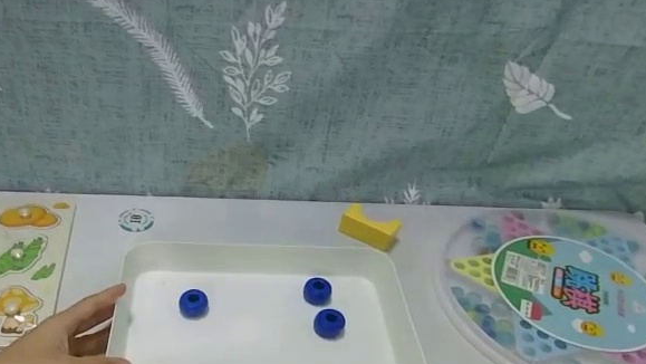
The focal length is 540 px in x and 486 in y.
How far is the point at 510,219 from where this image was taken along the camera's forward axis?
68.9 cm

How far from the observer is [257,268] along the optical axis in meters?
0.550

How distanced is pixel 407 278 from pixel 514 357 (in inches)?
5.11

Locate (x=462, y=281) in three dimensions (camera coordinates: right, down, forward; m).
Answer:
(0.143, 0.117, 0.588)

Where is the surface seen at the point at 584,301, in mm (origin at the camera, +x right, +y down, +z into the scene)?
(262, 137, 590)

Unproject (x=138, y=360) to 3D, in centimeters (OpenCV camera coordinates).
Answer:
(-16.4, 17.7, 44.8)

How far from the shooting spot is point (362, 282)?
0.567 meters

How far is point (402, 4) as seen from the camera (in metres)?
0.581

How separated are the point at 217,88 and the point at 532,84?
33.8 cm

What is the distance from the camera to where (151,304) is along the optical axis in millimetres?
496

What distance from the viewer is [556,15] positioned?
61.9cm

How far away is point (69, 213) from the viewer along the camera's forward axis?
1.911ft

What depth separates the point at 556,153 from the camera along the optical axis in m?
0.709

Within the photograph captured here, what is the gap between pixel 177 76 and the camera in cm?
57.7
